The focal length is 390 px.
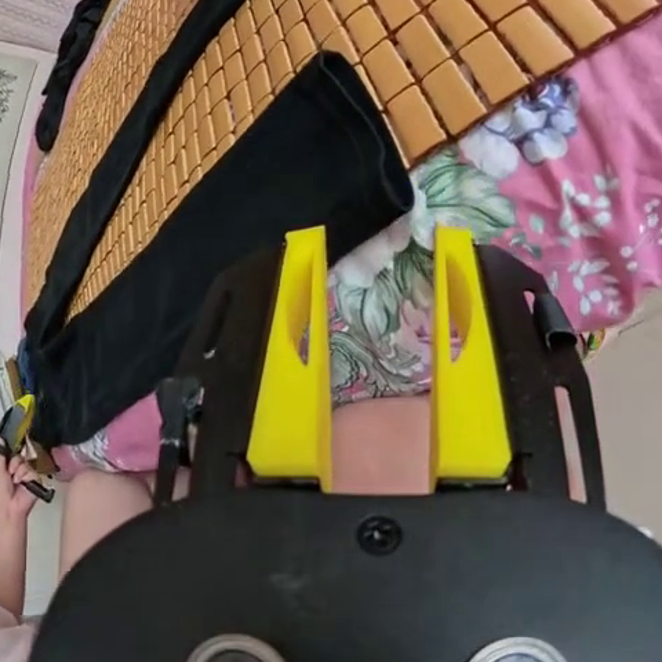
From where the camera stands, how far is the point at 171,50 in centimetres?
41.7

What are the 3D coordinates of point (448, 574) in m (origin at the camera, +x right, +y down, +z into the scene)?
(0.015, 0.034, 0.047)

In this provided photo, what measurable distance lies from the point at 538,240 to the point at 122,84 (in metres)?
0.82

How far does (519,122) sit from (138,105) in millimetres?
556

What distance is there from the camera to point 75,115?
0.90 meters

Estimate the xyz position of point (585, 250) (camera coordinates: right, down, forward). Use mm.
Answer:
(127, -35, 163)

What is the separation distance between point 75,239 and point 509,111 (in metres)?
0.81

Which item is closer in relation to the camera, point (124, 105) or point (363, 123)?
point (363, 123)

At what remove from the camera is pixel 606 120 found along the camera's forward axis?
0.14 meters

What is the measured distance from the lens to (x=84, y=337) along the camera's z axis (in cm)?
60.0

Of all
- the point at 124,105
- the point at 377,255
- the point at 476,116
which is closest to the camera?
the point at 476,116

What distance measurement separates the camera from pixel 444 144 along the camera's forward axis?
0.643ft

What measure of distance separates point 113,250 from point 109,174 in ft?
0.44

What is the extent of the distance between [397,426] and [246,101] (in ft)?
1.00

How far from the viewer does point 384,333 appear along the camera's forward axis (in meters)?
0.24

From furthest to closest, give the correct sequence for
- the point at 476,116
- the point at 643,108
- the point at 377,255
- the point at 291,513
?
the point at 377,255
the point at 476,116
the point at 643,108
the point at 291,513

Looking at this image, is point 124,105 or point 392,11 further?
point 124,105

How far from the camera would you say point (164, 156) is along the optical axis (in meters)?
0.43

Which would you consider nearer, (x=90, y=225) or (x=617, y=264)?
(x=617, y=264)

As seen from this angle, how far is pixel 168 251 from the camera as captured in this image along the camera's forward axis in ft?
1.27

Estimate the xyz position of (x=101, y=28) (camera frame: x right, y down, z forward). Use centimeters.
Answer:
(-82.4, -93.3, 90.7)

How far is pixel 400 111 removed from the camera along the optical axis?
0.685ft

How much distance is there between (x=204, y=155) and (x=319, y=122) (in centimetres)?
17.6
